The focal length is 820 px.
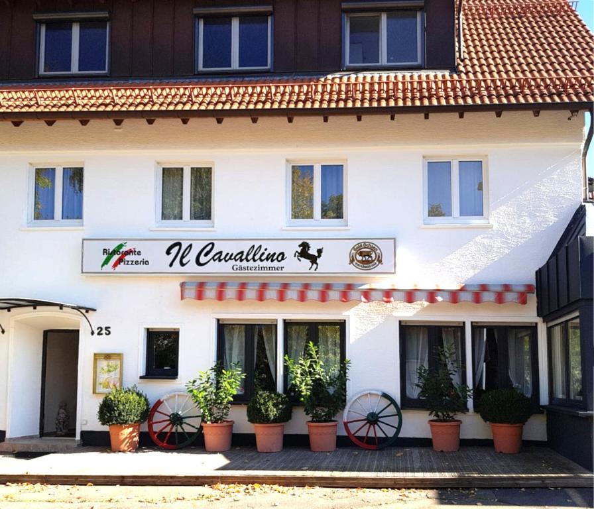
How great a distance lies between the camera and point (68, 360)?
1891 cm

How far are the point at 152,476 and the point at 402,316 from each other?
224 inches

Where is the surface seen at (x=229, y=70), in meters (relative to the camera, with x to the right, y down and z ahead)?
(-1.44, -3.91, 17.48)

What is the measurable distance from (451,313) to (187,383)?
17.4 ft

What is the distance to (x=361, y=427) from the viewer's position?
15.6m

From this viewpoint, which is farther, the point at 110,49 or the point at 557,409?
the point at 110,49

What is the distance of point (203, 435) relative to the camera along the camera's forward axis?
15.8 m

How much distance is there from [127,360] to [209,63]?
6.50 m

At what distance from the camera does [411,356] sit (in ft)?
52.5

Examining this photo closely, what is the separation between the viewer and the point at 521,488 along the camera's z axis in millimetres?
12078

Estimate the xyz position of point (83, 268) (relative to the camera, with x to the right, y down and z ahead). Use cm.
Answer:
(-425, 27, 1638)

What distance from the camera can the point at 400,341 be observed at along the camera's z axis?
15.9m

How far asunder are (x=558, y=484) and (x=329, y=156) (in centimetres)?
756

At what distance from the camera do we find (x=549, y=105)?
15.0 meters

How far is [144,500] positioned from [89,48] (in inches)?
408

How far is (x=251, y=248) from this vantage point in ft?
52.9

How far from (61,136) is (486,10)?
10331mm

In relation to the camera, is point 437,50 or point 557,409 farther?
point 437,50

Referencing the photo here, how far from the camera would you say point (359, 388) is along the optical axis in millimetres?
15781

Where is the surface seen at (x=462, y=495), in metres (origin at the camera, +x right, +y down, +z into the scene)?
(2.37, 3.46, 11.80)
